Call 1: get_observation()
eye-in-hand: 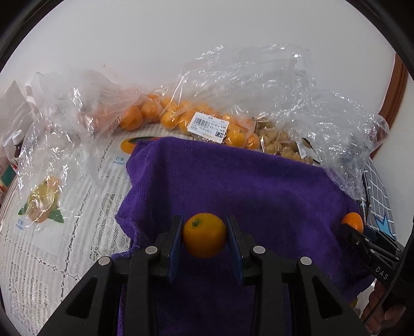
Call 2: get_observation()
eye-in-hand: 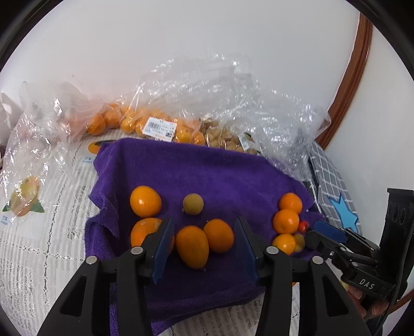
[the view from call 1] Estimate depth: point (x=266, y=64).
21.4 centimetres

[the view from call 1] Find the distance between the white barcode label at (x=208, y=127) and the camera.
23.6 centimetres

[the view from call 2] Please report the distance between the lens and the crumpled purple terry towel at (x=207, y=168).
25.8 centimetres

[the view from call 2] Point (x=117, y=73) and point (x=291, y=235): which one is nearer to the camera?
point (x=291, y=235)

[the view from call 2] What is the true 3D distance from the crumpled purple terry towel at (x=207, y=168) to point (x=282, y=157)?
17.6 centimetres

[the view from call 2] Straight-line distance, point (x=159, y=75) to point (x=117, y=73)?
11.0 centimetres

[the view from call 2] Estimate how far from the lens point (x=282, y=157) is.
31.5 centimetres

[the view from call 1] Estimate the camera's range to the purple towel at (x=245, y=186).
19.5 centimetres

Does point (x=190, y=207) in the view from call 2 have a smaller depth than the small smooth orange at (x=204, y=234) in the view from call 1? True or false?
false

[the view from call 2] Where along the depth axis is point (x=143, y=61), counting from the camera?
26.1 centimetres

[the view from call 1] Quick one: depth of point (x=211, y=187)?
18.1 centimetres

